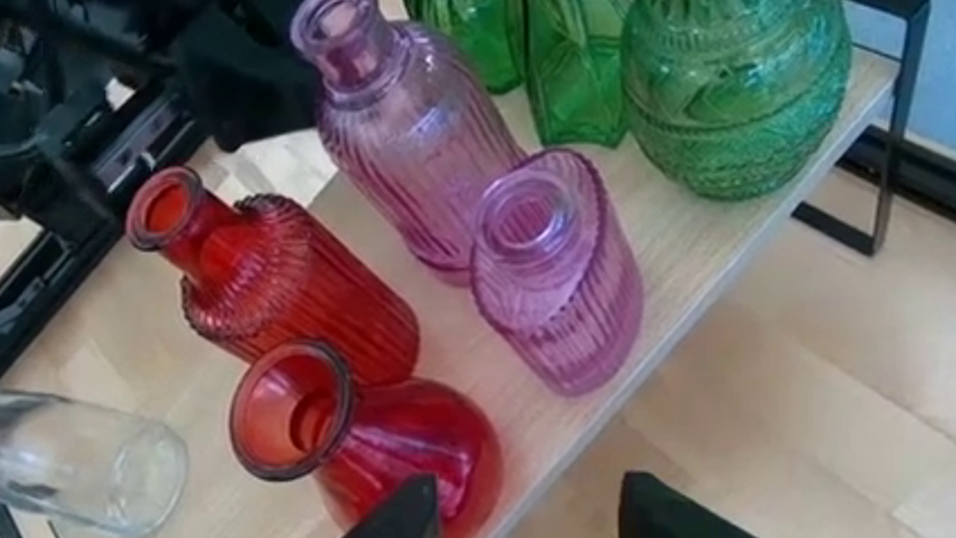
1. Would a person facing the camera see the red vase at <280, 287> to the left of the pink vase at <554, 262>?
No
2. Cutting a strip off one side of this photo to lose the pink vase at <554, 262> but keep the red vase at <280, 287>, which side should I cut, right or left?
Right
